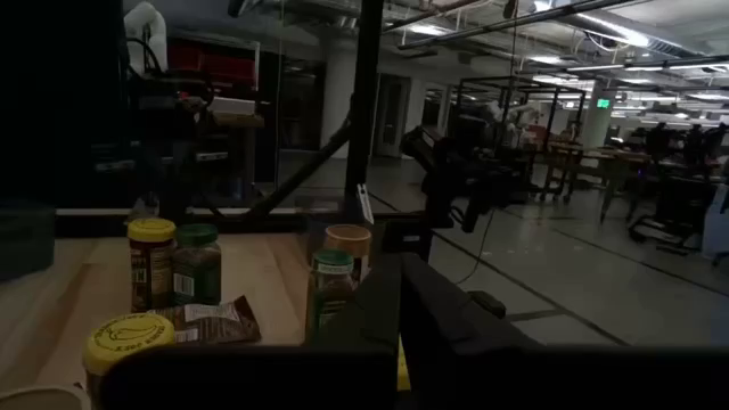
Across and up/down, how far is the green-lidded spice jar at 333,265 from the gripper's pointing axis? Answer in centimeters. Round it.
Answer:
Shift 5 cm left and 13 cm down.
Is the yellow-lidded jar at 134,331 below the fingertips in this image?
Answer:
Yes.
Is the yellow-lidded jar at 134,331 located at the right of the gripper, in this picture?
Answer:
no
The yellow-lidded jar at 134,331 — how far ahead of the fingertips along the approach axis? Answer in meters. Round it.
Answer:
About 0.10 m.
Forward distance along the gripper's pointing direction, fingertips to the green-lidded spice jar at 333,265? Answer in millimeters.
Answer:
Approx. 246 mm.
